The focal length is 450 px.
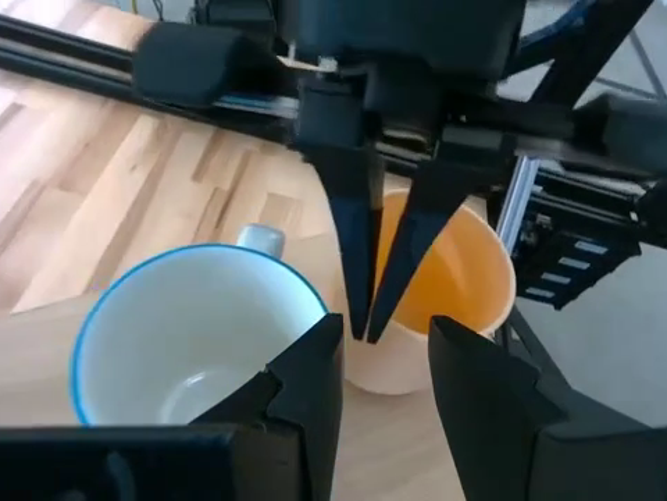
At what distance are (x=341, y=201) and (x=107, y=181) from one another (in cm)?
41.2

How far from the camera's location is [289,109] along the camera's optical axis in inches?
6.83

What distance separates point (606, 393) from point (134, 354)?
1.715 m

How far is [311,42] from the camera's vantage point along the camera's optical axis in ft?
0.409

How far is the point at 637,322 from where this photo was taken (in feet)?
5.597

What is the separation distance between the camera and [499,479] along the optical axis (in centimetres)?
6.8

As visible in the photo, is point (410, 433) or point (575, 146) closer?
point (575, 146)

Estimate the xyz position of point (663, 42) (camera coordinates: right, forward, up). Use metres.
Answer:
(2.440, 3.236, 1.537)

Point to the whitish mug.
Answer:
(189, 347)

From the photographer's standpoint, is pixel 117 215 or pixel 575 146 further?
pixel 117 215

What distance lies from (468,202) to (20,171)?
1.669 ft

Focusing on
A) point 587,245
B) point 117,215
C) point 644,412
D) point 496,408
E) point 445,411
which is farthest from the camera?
point 644,412

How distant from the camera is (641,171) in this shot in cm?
12.8

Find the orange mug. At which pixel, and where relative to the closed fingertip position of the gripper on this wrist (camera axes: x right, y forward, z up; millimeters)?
(446, 284), offset (49, 137, 2)

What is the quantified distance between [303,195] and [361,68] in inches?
15.57

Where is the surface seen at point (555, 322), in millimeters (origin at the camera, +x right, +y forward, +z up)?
(809, 1610, -261)

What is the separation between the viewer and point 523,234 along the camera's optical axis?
2.059 feet

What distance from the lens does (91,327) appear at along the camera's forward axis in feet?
0.475

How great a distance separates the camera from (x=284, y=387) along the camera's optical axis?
0.069m
